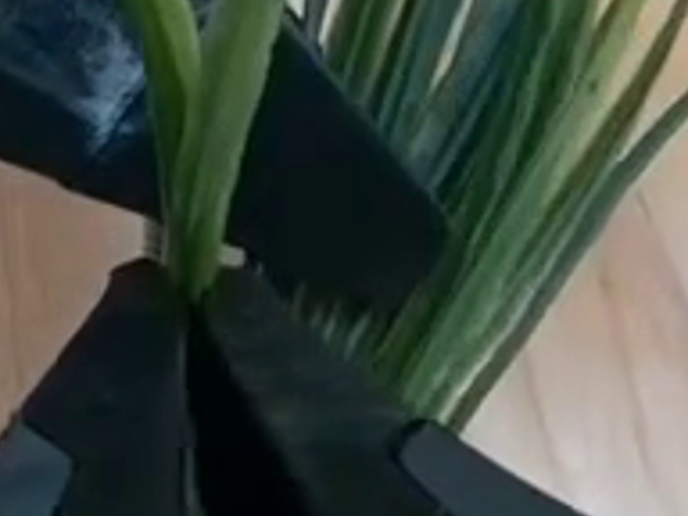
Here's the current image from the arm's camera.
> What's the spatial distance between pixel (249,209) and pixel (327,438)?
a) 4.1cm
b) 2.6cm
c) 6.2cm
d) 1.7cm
c
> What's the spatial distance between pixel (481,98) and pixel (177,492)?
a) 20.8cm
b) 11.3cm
b
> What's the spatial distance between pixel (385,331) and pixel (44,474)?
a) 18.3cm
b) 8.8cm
b
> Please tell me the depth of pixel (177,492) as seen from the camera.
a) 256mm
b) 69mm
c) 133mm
b
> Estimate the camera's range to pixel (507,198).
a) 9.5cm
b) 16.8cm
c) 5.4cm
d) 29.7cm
b
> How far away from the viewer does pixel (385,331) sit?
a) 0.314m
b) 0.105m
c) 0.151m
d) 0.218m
c
